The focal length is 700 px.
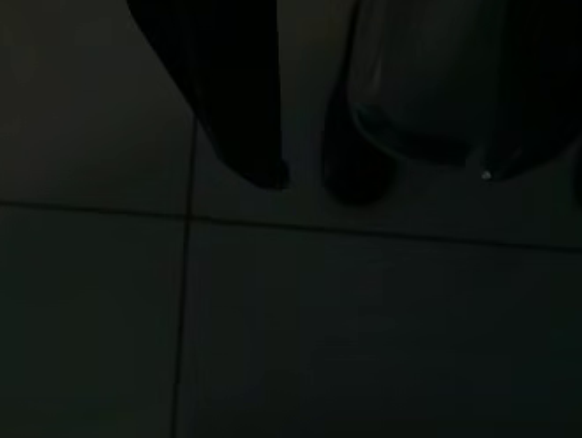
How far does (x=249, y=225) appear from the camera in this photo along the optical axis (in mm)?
647

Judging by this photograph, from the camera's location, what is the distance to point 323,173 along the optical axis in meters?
0.63

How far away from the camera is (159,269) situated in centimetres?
64.9

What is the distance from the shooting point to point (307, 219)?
2.115 feet

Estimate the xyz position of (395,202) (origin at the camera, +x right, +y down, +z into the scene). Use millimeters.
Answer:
(97, -15, 641)

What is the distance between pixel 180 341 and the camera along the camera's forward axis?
648mm

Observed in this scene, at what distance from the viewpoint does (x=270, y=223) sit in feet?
2.12

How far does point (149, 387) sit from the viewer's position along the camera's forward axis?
0.65m

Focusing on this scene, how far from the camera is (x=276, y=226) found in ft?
2.12

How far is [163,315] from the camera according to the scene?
649mm
